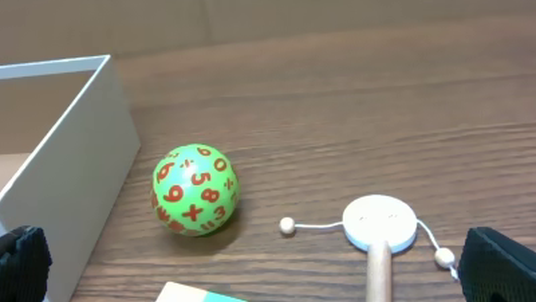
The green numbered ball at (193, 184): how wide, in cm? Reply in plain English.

I'd estimate 6.2cm.

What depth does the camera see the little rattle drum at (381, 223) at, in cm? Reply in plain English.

It's about 30.3cm away.

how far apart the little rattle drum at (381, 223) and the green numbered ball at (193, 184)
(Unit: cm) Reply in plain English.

Somewhere around 13.3cm.

